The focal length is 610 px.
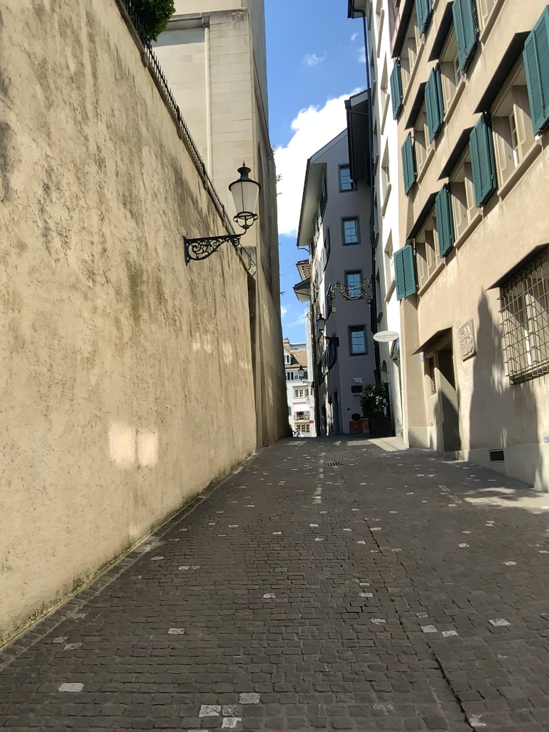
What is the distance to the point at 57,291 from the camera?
15.1 feet

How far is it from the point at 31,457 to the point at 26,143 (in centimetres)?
216

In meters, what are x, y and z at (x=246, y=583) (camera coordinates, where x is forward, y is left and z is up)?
(4.65, 0.23, -1.67)

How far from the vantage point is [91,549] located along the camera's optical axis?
4.81 metres

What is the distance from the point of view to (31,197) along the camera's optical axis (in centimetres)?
428

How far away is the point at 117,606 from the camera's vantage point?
4.20 metres

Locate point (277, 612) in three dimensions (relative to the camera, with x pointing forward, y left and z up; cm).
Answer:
(407, -1, -165)

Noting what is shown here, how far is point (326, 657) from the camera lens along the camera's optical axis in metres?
3.38

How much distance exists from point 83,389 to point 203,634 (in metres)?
2.17

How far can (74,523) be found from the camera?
4.53 meters

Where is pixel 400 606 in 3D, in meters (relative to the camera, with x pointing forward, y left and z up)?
(4.12, -0.84, -1.63)

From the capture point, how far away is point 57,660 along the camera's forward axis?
11.0ft

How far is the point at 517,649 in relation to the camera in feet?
11.0

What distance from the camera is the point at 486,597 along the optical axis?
417 cm

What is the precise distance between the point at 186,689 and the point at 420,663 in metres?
1.25
